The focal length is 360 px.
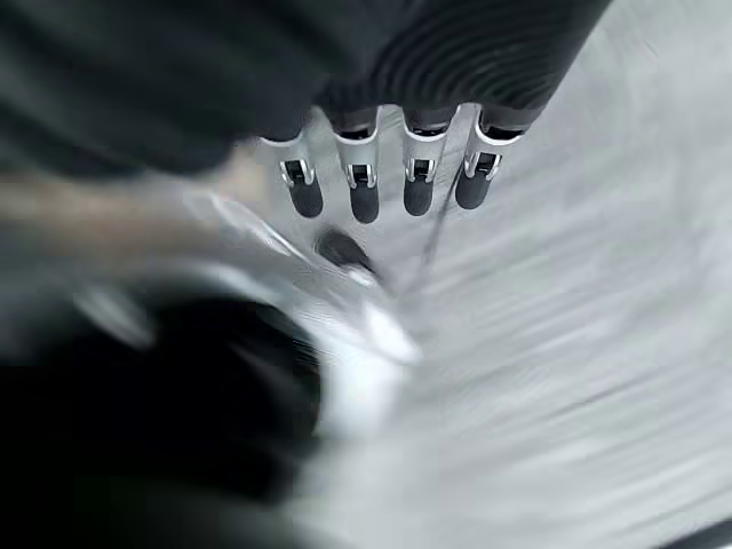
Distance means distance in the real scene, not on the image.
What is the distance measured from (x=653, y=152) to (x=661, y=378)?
1.273 feet

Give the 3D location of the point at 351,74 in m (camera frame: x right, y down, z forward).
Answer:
(0.001, -0.044, 0.074)

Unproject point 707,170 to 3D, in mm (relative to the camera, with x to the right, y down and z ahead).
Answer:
(596, -203, 598)

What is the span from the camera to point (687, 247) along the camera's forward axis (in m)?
0.615

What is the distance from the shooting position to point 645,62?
0.582m

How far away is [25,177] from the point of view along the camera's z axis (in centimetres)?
22.9

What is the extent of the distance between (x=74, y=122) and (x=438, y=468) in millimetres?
716

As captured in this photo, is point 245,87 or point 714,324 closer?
point 245,87

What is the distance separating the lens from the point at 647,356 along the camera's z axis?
2.095 feet

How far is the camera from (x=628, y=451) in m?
0.657

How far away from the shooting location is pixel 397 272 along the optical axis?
24.52 inches

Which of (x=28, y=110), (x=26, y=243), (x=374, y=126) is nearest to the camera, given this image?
(x=28, y=110)

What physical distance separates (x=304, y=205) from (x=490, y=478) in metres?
0.671

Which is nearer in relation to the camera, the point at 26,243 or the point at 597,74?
the point at 26,243

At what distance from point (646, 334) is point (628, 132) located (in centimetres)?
34.4

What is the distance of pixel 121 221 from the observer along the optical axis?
0.241 m

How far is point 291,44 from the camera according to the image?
61 mm

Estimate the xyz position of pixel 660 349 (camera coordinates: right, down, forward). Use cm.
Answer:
(54.6, 9.9, 63.7)

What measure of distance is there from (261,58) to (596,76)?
73.7 cm

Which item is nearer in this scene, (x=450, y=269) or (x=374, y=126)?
(x=374, y=126)

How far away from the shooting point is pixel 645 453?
65.8 cm

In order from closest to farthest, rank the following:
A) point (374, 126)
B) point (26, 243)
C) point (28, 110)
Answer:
point (28, 110) → point (374, 126) → point (26, 243)

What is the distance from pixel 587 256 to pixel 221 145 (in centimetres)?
69.0
